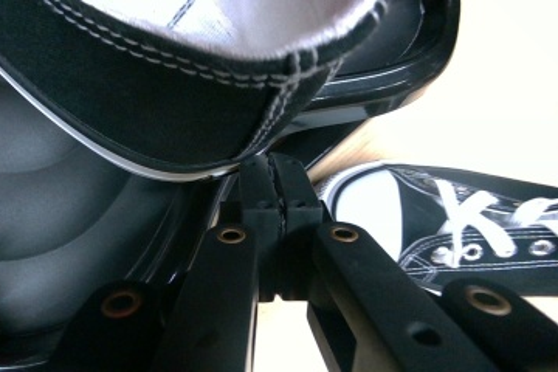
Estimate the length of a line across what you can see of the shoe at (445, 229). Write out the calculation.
Real size ≈ 7.4 cm
Opposite edges: (442, 288), (449, 168)
Size in the image = sqrt((449 - 442)^2 + (288 - 168)^2) = 120 px
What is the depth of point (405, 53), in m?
0.159
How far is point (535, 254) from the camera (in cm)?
17.5
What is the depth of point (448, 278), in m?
0.186
